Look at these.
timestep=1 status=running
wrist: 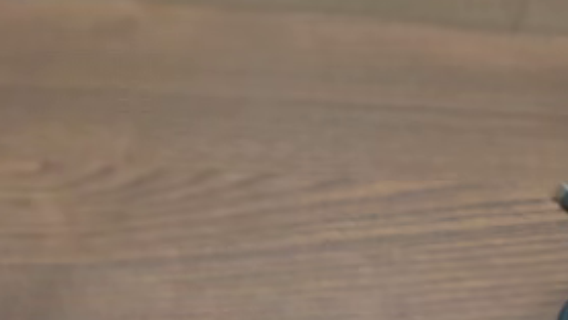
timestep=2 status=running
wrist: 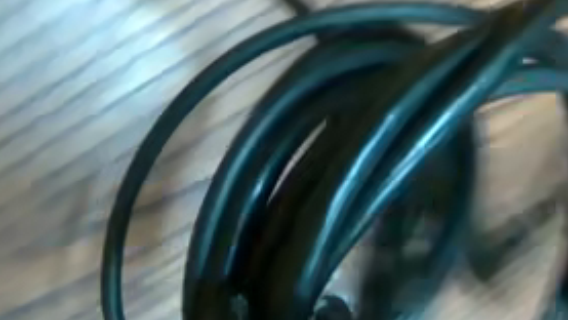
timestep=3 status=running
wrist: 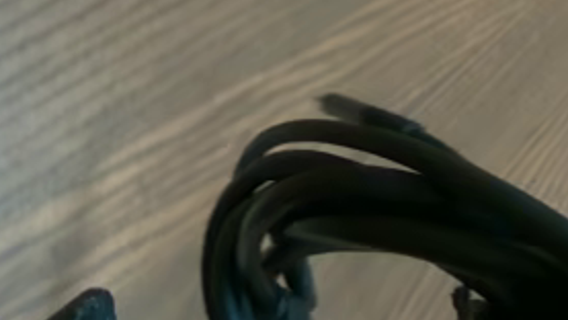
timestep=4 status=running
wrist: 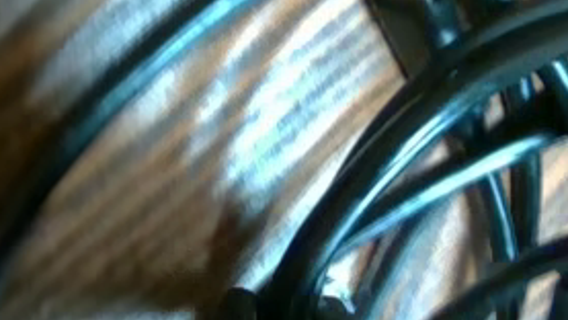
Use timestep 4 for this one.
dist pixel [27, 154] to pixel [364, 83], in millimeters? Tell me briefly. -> Going straight from pixel [27, 154] to pixel [364, 83] covers 48mm.
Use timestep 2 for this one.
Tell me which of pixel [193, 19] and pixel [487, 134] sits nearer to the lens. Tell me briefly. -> Of the two, pixel [193, 19] and pixel [487, 134], the one nearest the camera is pixel [193, 19].
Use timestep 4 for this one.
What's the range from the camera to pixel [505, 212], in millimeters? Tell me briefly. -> Measured from the camera, pixel [505, 212] is 124mm away.
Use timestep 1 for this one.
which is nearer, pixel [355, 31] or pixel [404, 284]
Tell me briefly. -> Comparing pixel [355, 31] and pixel [404, 284], the smaller distance from the camera belongs to pixel [404, 284].
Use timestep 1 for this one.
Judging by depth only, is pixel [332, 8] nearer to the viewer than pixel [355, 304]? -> No.
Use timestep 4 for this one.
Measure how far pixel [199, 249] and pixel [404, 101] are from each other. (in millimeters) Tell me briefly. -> distance from pixel [199, 249] to pixel [404, 101] is roughly 36mm
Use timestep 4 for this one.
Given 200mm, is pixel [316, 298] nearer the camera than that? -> Yes.
